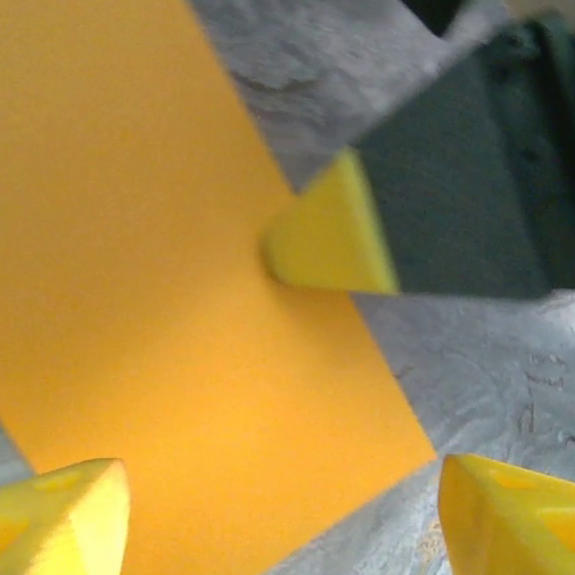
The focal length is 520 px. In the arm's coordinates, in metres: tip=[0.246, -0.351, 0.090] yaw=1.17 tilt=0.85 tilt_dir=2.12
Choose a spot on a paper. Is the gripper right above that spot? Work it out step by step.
Paper: pixel (63, 177)
Where the gripper would land: (167, 459)
Error right in the image ≈ -0.033 m
Error up in the image ≈ 0.072 m
Image right, in the arm's axes = (cos(yaw), sin(yaw)) = (cos(1.17), sin(1.17)) = (0.390, 0.921)
Image up, in the arm's axes = (-sin(yaw), cos(yaw)) = (-0.921, 0.390)
Move = error right × image right + error up × image up = -0.033 × (0.390, 0.921) + 0.072 × (-0.921, 0.390) = (-0.079, -0.002) m
Goal = tip + move = (0.246, -0.351) + (-0.079, -0.002) = (0.167, -0.353) m
Distance to move = √((-0.079)² + (-0.002)²) = 0.079 m
Lined up (within 0.02 m)? 0.079 ≥ 0.02, so no
